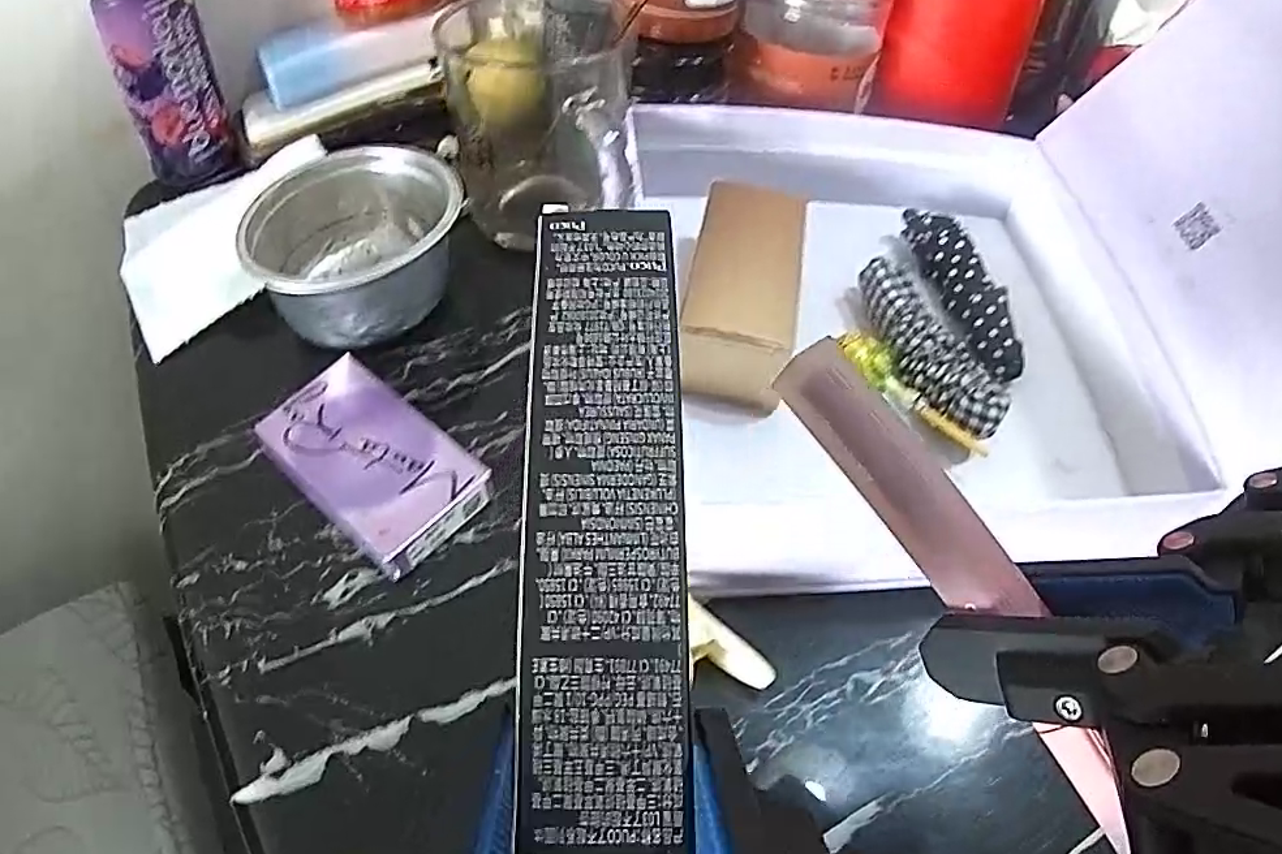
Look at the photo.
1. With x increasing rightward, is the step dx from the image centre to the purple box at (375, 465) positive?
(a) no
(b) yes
(a)
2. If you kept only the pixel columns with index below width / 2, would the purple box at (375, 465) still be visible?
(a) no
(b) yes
(b)
